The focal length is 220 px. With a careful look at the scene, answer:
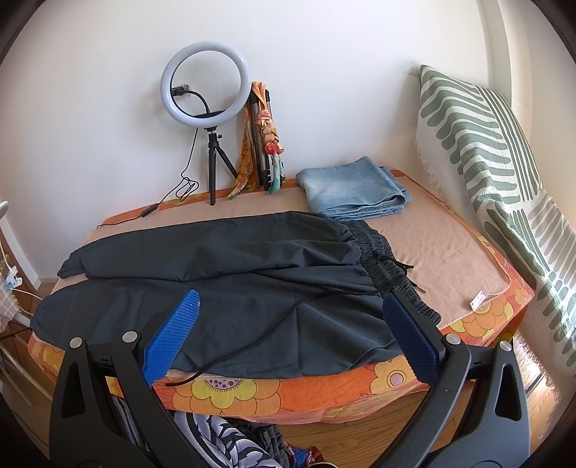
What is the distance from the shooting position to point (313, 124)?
647 mm

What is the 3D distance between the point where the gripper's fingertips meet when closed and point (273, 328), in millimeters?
180

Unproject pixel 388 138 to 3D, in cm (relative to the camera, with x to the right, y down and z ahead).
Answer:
(34.7, -31.4, 69.4)

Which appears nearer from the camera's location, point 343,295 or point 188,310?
point 188,310

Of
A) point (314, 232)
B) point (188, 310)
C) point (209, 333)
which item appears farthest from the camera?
point (314, 232)

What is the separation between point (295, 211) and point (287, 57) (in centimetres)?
46.7

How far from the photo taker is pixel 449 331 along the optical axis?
0.239 meters

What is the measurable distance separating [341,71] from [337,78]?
0.099ft

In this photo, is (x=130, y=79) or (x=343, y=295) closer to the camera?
(x=343, y=295)

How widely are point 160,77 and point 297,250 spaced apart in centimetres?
65.8

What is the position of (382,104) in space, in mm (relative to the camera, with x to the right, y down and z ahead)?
(311, -414, 626)

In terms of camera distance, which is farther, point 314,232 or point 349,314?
point 314,232

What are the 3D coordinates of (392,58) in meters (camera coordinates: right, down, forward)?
(0.346, -0.567, 0.532)

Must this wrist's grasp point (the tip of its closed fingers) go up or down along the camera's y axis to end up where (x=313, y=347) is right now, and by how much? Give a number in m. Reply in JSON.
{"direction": "down", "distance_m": 0.110}

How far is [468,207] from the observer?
486 millimetres

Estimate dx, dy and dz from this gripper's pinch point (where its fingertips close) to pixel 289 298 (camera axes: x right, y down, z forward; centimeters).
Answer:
(-0.2, 6.7, 18.3)

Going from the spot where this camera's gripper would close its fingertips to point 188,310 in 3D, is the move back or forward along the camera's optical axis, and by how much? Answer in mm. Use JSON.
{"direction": "back", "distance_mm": 34}

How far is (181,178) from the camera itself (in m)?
0.679

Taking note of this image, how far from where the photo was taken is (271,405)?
0.192 meters

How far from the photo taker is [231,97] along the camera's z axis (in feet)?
1.858

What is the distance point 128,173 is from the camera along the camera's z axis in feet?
2.067

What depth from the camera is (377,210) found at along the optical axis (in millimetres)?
489

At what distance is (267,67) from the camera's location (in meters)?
0.531

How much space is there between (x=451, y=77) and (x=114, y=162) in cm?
132.7

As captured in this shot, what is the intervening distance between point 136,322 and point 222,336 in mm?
169

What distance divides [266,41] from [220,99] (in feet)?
0.748

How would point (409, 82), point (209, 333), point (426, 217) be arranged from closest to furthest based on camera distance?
point (209, 333)
point (426, 217)
point (409, 82)
